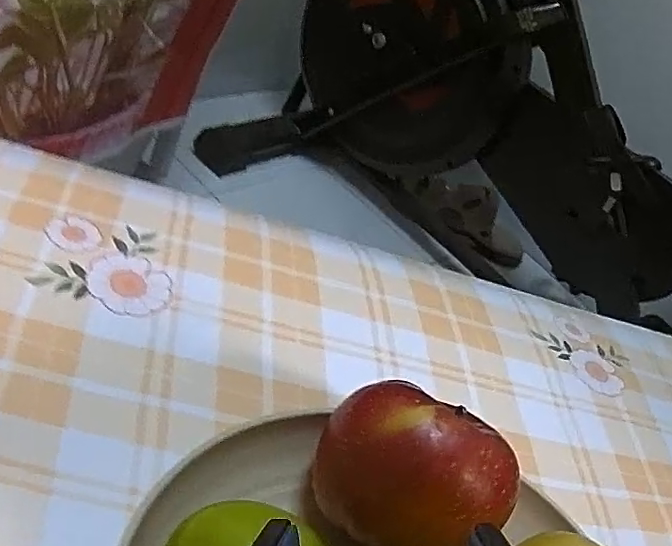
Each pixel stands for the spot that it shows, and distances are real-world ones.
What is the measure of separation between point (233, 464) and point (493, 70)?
1081 millimetres

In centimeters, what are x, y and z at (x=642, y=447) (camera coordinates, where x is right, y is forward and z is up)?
(16.9, 38.2, -9.4)

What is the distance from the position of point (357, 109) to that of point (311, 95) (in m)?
0.118

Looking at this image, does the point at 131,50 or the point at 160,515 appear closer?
the point at 160,515

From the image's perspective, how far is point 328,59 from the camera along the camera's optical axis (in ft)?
4.599

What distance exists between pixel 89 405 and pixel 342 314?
0.142m

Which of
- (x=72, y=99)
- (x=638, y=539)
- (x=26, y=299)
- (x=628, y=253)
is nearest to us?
(x=26, y=299)

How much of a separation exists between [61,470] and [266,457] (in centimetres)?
7.2

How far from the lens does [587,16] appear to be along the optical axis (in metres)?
1.353

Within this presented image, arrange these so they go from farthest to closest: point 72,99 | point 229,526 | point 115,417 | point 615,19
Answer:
point 615,19 → point 72,99 → point 115,417 → point 229,526

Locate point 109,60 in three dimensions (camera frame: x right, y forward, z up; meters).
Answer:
(-0.255, 0.797, 0.243)

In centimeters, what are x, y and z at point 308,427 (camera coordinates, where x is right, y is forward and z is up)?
(-1.0, 26.3, -5.5)

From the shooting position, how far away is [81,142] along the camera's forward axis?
2.767ft

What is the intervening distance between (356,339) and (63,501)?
16.7cm

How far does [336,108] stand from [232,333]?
1.151 metres

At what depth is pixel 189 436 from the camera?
271mm

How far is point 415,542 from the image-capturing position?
226 mm

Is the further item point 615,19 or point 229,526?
point 615,19

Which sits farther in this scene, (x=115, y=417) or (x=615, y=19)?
(x=615, y=19)

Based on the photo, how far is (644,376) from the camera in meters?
0.440

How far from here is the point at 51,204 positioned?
0.338 metres

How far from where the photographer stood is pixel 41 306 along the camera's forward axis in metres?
0.288

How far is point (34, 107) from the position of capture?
0.743m
